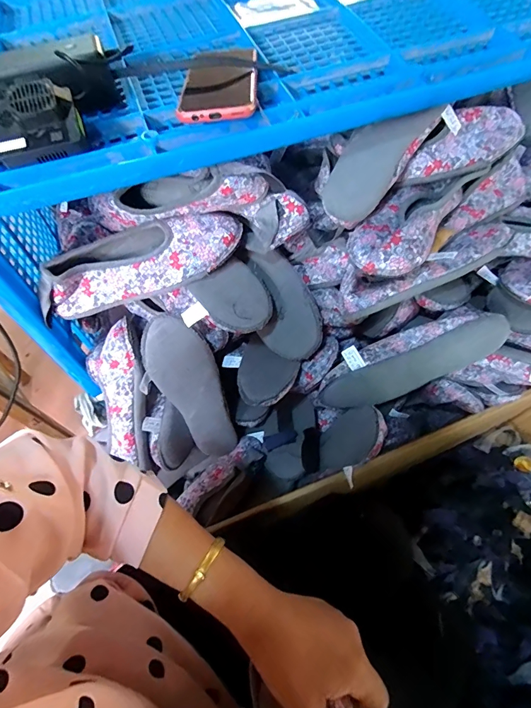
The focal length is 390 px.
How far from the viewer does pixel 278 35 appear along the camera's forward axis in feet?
1.662

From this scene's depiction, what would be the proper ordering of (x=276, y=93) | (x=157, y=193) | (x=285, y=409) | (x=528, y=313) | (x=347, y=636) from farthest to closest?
(x=285, y=409)
(x=528, y=313)
(x=157, y=193)
(x=276, y=93)
(x=347, y=636)

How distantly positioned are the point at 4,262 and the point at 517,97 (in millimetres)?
889

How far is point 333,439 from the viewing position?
0.628m

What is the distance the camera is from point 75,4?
0.606m

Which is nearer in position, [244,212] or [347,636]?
[347,636]

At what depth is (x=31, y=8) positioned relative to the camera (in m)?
0.602

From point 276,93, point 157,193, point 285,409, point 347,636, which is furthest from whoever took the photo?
point 285,409

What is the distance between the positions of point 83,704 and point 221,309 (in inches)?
14.70

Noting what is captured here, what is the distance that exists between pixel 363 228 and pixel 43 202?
33.8 centimetres

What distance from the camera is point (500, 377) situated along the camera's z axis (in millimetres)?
581

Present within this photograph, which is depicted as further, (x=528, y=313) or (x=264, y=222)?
(x=528, y=313)

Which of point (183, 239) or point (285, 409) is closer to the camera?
point (183, 239)

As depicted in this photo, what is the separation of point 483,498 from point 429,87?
77.2cm

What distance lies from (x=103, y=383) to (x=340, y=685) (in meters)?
0.443

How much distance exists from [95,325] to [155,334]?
6.18 inches

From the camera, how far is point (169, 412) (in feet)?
1.967

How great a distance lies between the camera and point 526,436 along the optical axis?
819 mm

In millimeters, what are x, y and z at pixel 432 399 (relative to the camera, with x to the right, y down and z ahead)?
(268, 73, 627)

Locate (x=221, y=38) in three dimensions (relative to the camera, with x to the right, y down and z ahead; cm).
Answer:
(-5.7, -40.3, 50.1)

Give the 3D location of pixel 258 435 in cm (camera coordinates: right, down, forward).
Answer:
(-1.1, 14.1, 68.0)

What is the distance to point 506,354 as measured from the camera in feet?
1.807

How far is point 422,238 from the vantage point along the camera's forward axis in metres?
0.441
